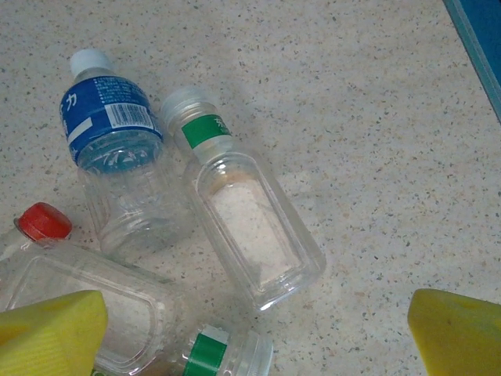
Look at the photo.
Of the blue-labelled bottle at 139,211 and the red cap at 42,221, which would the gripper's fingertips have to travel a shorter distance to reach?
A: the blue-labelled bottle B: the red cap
A
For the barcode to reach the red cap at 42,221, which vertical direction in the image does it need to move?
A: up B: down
B
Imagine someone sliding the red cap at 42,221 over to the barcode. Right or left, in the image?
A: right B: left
A
